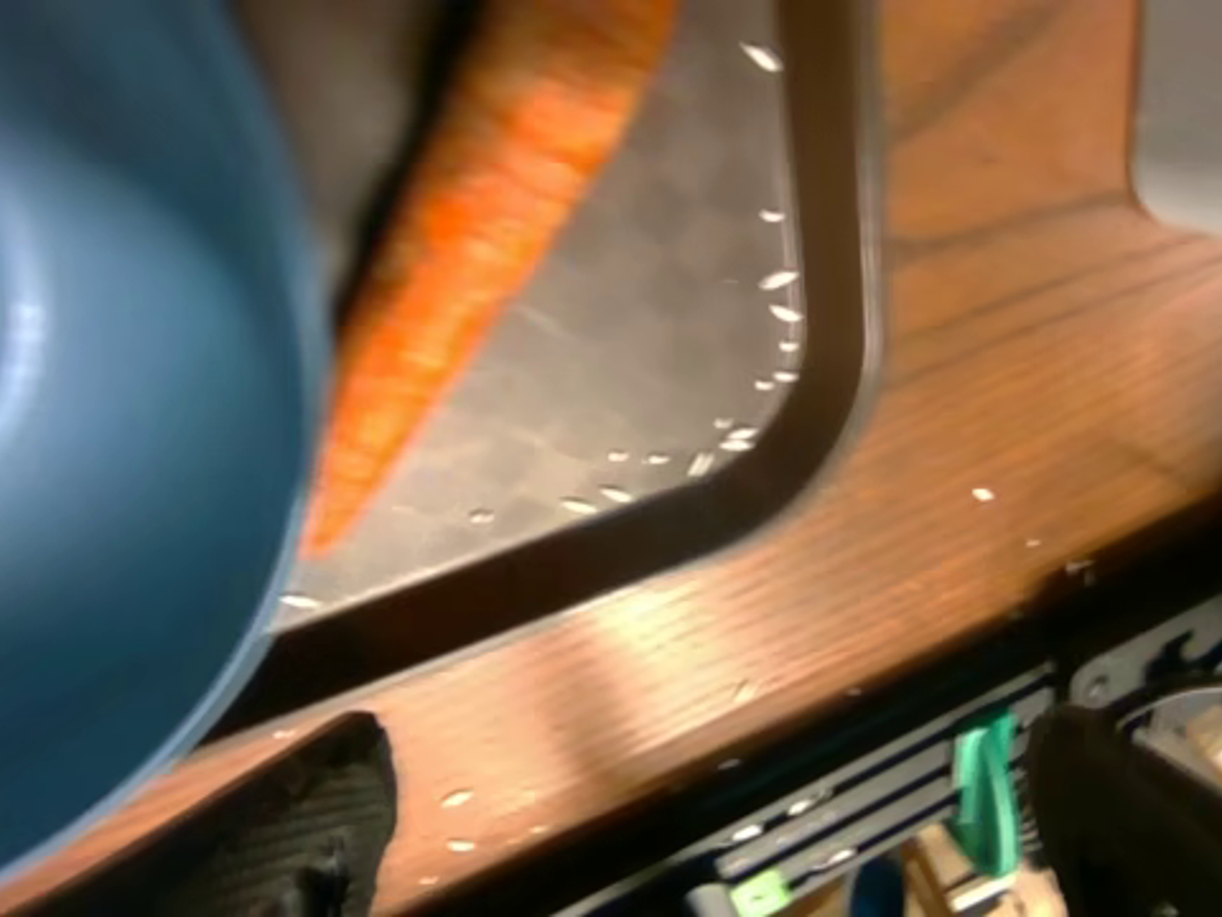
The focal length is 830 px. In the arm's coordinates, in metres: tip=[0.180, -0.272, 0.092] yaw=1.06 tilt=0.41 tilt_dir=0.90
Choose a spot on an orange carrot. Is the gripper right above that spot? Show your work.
Orange carrot: at (563, 54)
Going straight down, the gripper lands at: (512, 401)
Error right in the image ≈ 0.008 m
Error up in the image ≈ 0.068 m
Image right, in the arm's axes = (cos(yaw), sin(yaw)) = (cos(1.06), sin(1.06)) = (0.489, 0.872)
Image up, in the arm's axes = (-sin(yaw), cos(yaw)) = (-0.872, 0.489)
Move = error right * image right + error up * image up = 0.008 * (0.489, 0.872) + 0.068 * (-0.872, 0.489) = (-0.055, 0.040) m
Goal = tip + move = (0.180, -0.272) + (-0.055, 0.040) = (0.125, -0.232) m
Distance to move = sqrt((-0.055)^2 + 0.040^2) = 0.068 m
Lined up (within 0.02 m)? 0.068 >= 0.02, so no
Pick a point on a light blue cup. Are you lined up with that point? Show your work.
Light blue cup: at (105, 322)
Going straight down, the gripper lands at: (512, 401)
Error right in the image ≈ -0.065 m
Error up in the image ≈ 0.028 m
Image right, in the arm's axes = (cos(yaw), sin(yaw)) = (cos(1.06), sin(1.06)) = (0.489, 0.872)
Image up, in the arm's axes = (-sin(yaw), cos(yaw)) = (-0.872, 0.489)
Move = error right * image right + error up * image up = -0.065 * (0.489, 0.872) + 0.028 * (-0.872, 0.489) = (-0.056, -0.043) m
Goal = tip + move = (0.180, -0.272) + (-0.056, -0.043) = (0.124, -0.315) m
Distance to move = sqrt((-0.056)^2 + (-0.043)^2) = 0.071 m
Lined up (within 0.02 m)? 0.071 >= 0.02, so no
